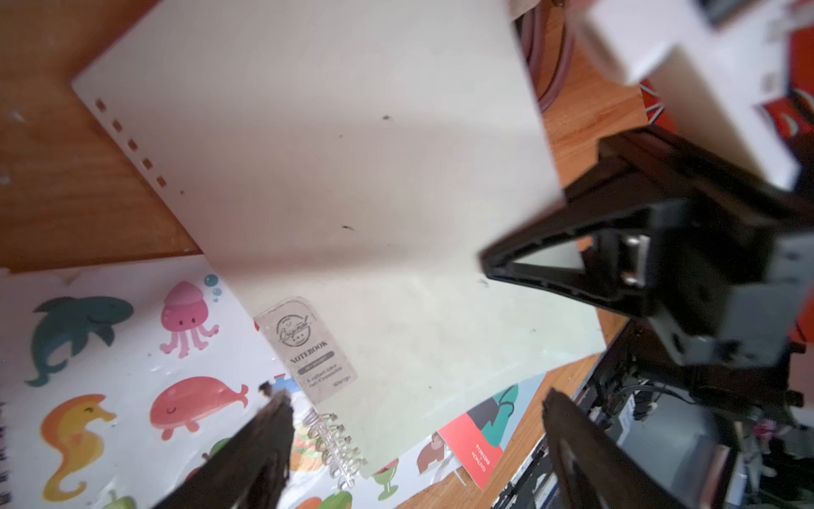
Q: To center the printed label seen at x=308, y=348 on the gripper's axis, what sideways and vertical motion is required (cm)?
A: Left 6.1 centimetres, down 4.1 centimetres.
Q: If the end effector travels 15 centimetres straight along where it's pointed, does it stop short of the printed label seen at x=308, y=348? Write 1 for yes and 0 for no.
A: 0
